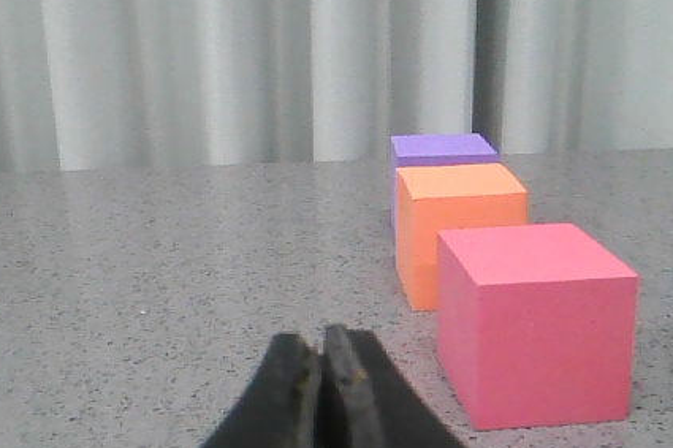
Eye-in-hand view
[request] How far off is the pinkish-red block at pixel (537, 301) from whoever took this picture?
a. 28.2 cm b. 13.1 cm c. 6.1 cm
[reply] a
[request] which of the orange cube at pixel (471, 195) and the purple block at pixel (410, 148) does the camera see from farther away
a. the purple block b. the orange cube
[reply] a
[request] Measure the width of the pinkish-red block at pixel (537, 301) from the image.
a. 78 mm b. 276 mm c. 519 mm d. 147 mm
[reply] a
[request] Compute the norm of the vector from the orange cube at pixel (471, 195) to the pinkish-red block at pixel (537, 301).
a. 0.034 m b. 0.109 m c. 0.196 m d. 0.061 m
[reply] b
